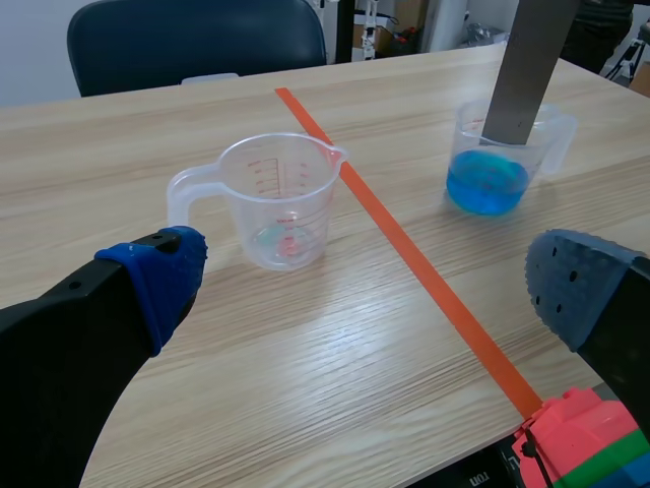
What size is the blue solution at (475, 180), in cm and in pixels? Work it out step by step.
Actual span ≈ 7.2 cm
Opposite edges: (447, 173), (523, 192)
Span in pixels = √((523 - 447)² + (192 - 173)²) = 78 px
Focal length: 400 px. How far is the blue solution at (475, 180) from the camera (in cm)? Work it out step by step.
Depth = focal length · actual span / span in pixels = 400 · 7.2 / 78 = 36.9 cm
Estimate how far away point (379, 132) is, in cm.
51.4
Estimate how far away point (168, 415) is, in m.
0.247
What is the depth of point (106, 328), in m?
0.077
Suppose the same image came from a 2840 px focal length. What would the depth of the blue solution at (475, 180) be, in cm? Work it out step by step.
Depth = focal length · actual span / span in pixels = 2840 · 7.2 / 78 = 262.2 cm
